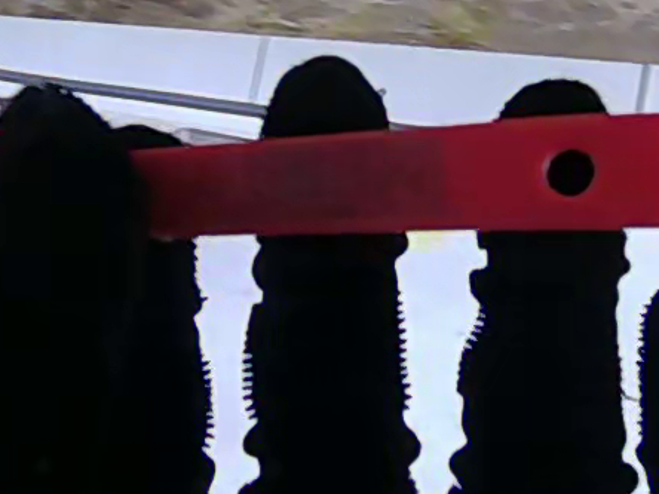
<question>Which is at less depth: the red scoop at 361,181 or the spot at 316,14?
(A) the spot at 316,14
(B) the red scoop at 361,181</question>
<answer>B</answer>
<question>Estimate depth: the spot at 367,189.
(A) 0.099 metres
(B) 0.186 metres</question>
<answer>A</answer>
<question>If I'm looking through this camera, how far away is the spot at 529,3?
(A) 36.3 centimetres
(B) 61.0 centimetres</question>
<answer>A</answer>
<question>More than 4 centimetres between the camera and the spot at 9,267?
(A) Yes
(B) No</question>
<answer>A</answer>
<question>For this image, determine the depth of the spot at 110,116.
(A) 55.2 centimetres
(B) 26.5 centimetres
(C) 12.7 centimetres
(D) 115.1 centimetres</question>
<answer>A</answer>
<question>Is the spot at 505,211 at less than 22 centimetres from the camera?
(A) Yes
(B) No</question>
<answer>A</answer>
